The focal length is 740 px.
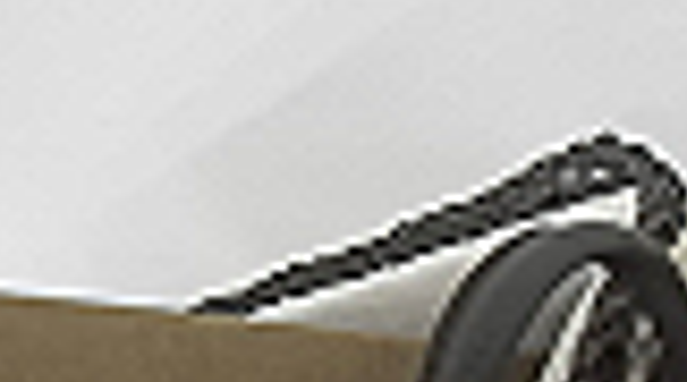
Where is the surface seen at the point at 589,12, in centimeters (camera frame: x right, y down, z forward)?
(9.7, -7.0, 30.2)

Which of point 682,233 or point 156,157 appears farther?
point 156,157

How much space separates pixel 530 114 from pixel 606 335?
0.181 meters

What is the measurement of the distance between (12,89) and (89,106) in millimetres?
77

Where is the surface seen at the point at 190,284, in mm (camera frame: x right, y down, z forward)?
(-113, 69, 537)

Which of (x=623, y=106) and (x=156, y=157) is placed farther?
(x=156, y=157)

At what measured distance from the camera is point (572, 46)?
31.2 centimetres

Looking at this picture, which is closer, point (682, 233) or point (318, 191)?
point (682, 233)

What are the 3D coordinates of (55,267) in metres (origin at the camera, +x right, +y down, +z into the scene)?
(-0.250, 0.066, 0.627)

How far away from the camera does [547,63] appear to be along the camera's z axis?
32.1 centimetres

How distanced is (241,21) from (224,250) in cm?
16.7

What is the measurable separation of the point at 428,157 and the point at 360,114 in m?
0.041

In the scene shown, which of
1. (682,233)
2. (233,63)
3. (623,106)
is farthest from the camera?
(233,63)

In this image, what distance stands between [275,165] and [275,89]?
4.9cm

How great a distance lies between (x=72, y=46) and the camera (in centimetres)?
46.7

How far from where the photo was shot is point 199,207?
1.594 ft

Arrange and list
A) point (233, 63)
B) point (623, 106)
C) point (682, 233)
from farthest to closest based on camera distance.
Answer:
1. point (233, 63)
2. point (623, 106)
3. point (682, 233)

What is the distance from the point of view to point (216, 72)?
41.7 cm

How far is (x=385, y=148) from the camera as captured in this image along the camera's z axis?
385 mm

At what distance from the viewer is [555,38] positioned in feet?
1.030

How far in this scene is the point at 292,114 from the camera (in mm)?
405

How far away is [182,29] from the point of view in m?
0.415

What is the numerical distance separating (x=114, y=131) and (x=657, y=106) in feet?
1.091
